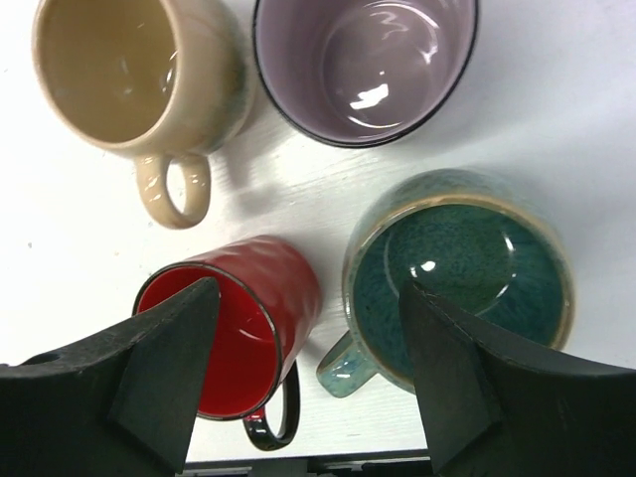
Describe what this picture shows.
Four mugs or cups in beige, purple, red and teal sit on a white surface, with two dark gripper fingers reaching in from the bottom of the view.

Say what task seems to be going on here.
Picking up or arranging mugs

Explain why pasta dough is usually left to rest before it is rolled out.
Resting relaxes the gluten, so the dough is easier to roll thin.

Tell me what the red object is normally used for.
Holding drinks

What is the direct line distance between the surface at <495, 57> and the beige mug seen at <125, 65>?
approx. 0.208 meters

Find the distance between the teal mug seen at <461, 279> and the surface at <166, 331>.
approx. 0.183 meters

